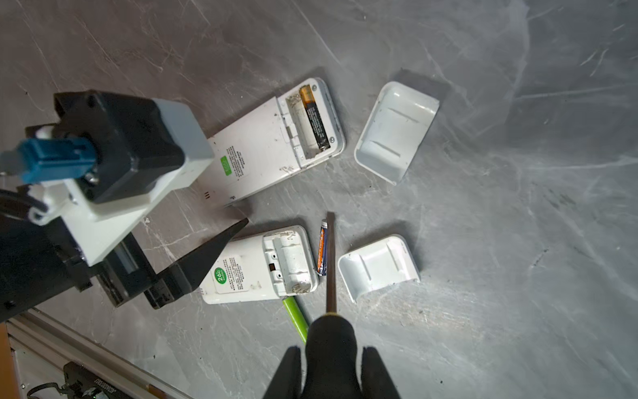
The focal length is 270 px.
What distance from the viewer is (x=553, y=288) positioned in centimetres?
16.0

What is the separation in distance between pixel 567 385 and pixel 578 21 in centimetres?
20.1

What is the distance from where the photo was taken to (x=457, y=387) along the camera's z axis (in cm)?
19.3

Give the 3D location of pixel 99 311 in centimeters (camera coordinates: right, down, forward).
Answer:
(-30.5, 14.7, 39.2)

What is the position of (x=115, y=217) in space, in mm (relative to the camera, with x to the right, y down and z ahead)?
(-107, 9, 148)

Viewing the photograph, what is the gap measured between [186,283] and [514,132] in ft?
0.749

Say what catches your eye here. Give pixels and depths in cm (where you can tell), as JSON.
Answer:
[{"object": "blue-and-orange battery", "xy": [322, 247]}, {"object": "lime green battery", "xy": [294, 317], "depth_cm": 23.8}]

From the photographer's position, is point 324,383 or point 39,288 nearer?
point 324,383

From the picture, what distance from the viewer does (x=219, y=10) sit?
237mm

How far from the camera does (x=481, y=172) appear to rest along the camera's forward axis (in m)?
0.169

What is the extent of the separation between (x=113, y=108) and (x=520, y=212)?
0.216m

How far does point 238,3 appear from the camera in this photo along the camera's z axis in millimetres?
228

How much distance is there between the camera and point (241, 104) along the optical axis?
0.241 metres

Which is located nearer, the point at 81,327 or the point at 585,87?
the point at 585,87

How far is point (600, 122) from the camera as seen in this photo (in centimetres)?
14.1

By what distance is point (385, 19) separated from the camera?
181 millimetres

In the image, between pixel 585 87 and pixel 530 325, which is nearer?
pixel 585 87

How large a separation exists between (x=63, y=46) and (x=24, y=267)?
1.031 feet
